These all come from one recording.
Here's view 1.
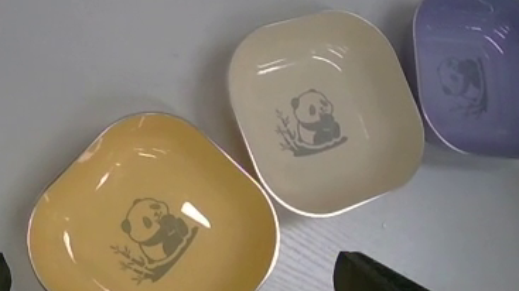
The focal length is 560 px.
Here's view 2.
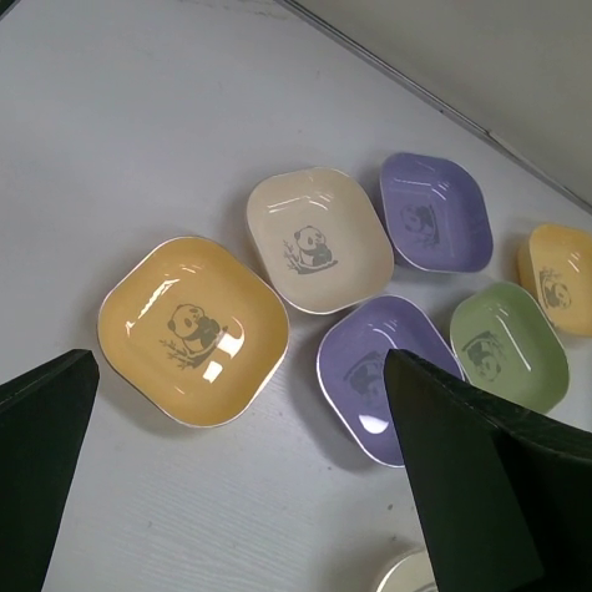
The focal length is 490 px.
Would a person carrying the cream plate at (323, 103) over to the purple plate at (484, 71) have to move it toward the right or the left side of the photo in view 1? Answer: right
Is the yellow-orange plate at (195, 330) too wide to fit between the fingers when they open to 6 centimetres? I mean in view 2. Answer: yes
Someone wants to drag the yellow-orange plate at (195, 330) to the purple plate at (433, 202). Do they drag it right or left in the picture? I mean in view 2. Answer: right
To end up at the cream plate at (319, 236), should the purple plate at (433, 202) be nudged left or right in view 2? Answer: left
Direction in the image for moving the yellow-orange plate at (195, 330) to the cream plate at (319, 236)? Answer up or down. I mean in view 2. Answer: up
